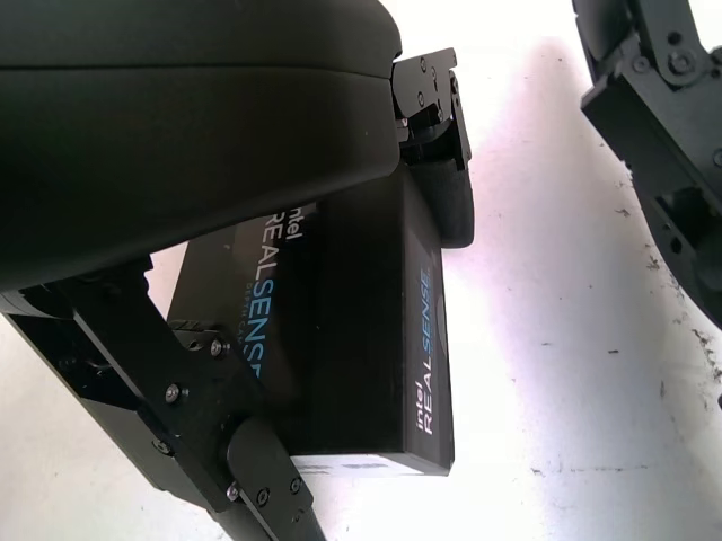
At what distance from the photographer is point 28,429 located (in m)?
0.206

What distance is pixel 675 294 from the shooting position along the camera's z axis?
19.9 centimetres

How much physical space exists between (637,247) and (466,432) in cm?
12.4

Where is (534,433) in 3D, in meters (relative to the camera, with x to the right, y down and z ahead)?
(0.070, 0.068, 0.178)

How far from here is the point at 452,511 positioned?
0.553ft

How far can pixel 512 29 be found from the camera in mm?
304

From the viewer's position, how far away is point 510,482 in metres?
0.171

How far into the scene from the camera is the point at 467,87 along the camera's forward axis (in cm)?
28.3

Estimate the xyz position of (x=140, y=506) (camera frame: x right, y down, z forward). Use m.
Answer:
(-0.092, 0.101, 0.184)

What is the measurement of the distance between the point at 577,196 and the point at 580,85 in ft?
0.286

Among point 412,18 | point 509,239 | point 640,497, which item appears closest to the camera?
point 640,497

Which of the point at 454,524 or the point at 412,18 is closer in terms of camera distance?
the point at 454,524

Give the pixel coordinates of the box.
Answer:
(361, 339)

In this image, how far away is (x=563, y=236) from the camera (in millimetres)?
221

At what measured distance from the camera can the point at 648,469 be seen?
0.549 ft

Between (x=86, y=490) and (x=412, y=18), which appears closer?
(x=86, y=490)

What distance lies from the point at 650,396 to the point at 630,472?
0.033 m

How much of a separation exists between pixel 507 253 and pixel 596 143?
90mm
